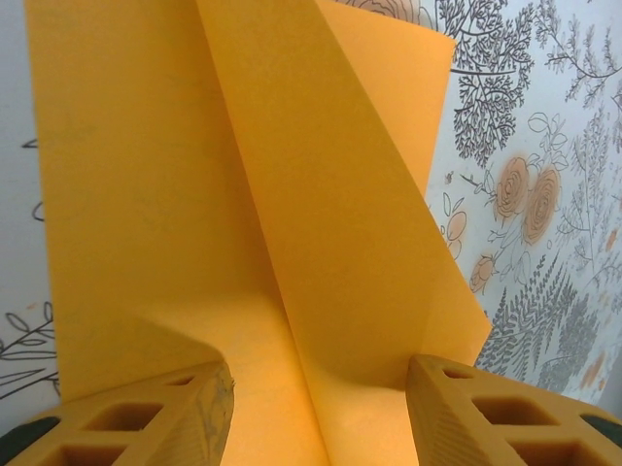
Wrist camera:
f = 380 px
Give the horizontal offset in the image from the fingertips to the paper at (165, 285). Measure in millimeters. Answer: left: 30 millimeters
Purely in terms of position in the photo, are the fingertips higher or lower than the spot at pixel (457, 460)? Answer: higher
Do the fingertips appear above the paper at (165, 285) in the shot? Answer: no
